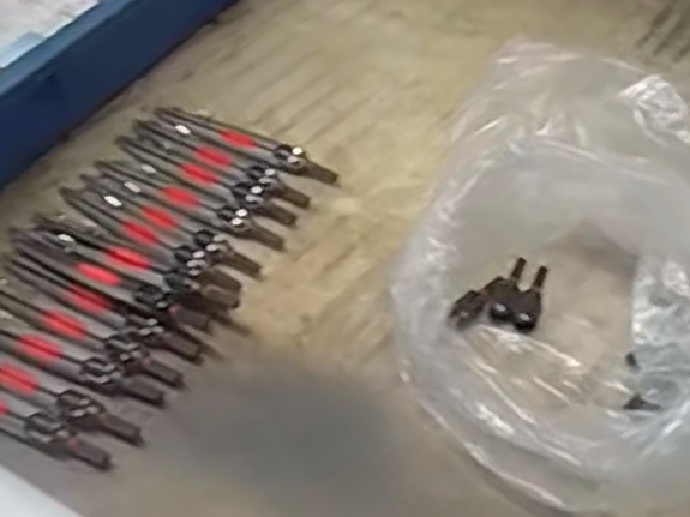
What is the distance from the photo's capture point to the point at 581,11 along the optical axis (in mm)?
688

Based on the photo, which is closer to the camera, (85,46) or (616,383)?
(616,383)

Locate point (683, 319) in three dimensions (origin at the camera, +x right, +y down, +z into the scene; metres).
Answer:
(0.170, 0.031, 0.473)

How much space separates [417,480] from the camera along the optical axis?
44.5 cm

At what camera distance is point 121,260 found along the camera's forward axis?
519 mm

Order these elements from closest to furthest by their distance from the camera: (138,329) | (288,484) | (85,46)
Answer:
1. (288,484)
2. (138,329)
3. (85,46)

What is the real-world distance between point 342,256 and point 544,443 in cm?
16.6

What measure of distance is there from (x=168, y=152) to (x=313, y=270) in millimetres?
125

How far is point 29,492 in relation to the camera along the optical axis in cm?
43.0

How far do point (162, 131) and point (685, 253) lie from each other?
0.317 metres

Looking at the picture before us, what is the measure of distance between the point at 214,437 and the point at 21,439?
0.289 feet

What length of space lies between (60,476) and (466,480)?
0.609ft

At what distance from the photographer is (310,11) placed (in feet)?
2.263

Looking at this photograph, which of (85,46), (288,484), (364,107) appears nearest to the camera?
(288,484)

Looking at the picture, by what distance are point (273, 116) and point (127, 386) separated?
0.218 metres

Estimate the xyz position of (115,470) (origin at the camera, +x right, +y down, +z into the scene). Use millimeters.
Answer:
(-106, 98, 455)

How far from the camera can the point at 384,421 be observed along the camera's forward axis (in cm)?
46.6

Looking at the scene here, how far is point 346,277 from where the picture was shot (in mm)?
530

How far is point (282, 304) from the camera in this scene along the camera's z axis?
516 mm

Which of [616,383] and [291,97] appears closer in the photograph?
[616,383]

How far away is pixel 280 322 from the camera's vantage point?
50.9 cm

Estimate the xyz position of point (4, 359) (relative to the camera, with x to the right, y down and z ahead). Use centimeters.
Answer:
(-16.8, 5.0, 48.7)

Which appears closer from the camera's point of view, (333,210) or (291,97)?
(333,210)
